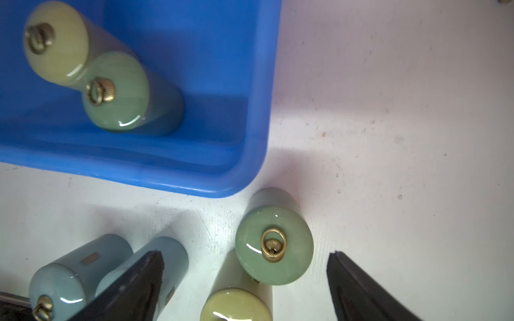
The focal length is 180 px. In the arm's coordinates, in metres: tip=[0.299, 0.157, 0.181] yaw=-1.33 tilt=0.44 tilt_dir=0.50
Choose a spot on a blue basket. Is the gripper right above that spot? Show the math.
Blue basket: pixel (207, 42)
Spot straight below the gripper: (260, 211)
Error right in the picture: about -0.082 m
Error up in the picture: about 0.203 m
Picture right, in the arm's axes = (cos(yaw), sin(yaw)) = (cos(-1.33), sin(-1.33)) = (0.238, -0.971)
Picture up, in the arm's axes = (-sin(yaw), cos(yaw)) = (0.971, 0.238)
Move = error right * picture right + error up * picture up = -0.082 * (0.238, -0.971) + 0.203 * (0.971, 0.238) = (0.178, 0.128) m
New position = tip + move = (0.299, 0.157) + (0.178, 0.128) = (0.477, 0.285) m
Length of the move = sqrt(0.178^2 + 0.128^2) = 0.219 m
Lined up (within 0.02 m)? 0.219 >= 0.02, so no
